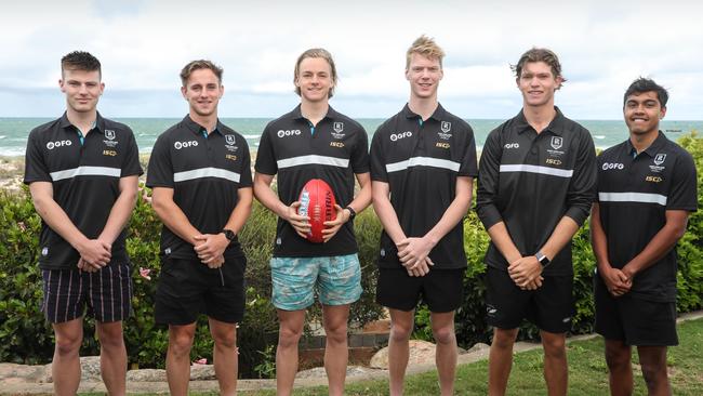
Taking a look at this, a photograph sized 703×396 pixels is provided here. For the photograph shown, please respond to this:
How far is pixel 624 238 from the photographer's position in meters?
4.76

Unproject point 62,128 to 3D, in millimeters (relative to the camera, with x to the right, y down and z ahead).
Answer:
(-1957, -472, 4816)

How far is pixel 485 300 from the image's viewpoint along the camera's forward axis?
718cm

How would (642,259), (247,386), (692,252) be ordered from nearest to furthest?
(642,259), (247,386), (692,252)

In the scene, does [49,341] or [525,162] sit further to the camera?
[49,341]

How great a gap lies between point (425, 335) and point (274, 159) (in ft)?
11.6

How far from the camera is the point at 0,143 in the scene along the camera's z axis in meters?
61.7

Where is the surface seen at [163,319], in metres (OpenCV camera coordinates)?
(-1.26, 0.82, 4.78)

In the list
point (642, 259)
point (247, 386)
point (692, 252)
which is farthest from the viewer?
point (692, 252)

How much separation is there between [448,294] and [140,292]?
293 centimetres

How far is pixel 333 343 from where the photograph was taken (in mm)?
5074

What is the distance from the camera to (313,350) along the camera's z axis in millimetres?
7746

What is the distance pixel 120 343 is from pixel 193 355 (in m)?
1.70

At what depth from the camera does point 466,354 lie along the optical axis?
669cm

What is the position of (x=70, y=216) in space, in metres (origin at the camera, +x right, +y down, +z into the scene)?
(-1.87, 0.13, 4.74)

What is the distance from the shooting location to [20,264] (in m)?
6.52

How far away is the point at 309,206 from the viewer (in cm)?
478

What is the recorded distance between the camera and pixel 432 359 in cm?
697

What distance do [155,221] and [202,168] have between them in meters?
2.08

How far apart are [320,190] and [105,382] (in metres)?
2.05

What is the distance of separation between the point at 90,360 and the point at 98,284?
1676 mm

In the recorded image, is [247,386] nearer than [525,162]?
No

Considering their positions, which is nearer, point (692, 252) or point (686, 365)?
point (686, 365)
